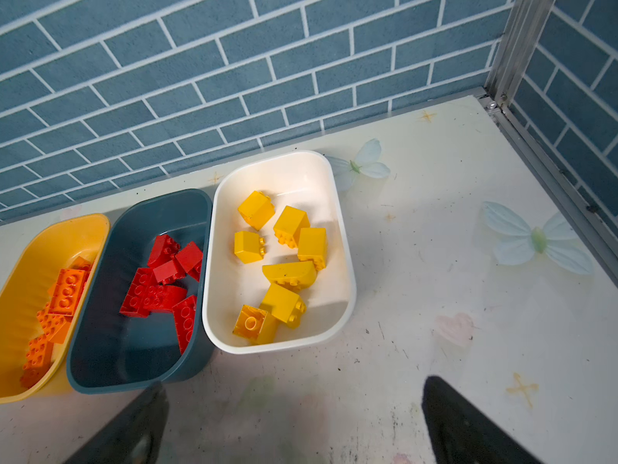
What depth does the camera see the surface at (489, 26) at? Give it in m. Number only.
0.422
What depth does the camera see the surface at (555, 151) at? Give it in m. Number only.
0.418
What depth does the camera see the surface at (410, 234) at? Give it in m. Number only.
0.349
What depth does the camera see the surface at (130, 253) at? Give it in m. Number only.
0.388
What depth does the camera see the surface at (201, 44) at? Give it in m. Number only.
0.378
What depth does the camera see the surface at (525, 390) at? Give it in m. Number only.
0.248
